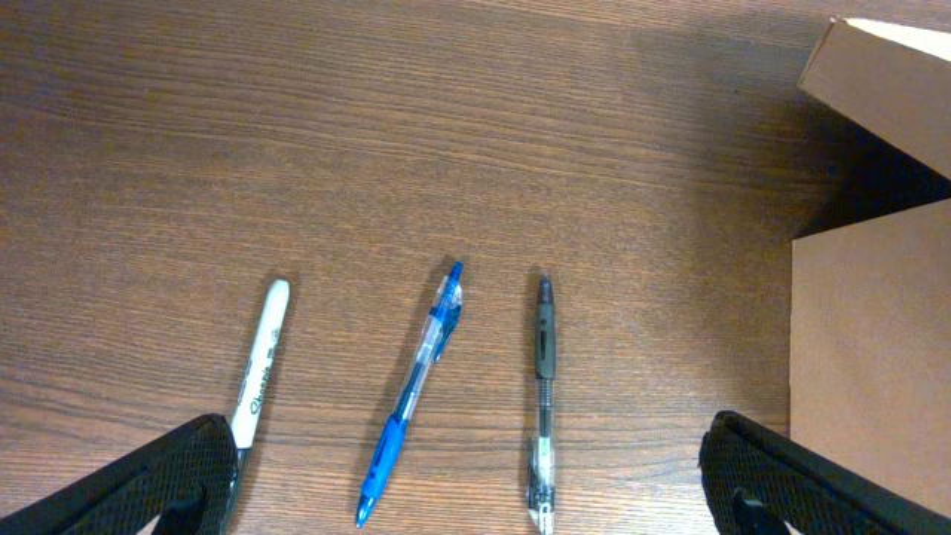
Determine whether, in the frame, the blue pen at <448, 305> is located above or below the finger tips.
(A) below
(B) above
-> (B) above
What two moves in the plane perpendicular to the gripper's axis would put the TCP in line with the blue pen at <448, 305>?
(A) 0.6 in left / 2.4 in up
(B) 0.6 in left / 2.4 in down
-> (B) 0.6 in left / 2.4 in down
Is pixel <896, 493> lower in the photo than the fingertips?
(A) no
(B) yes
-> (B) yes
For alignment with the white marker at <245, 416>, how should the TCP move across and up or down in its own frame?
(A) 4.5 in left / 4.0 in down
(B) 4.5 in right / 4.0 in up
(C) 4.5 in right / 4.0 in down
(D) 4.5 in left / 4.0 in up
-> (A) 4.5 in left / 4.0 in down
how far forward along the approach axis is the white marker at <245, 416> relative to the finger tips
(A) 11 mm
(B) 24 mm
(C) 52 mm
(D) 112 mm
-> (D) 112 mm
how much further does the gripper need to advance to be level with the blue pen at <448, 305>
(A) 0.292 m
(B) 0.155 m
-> (B) 0.155 m
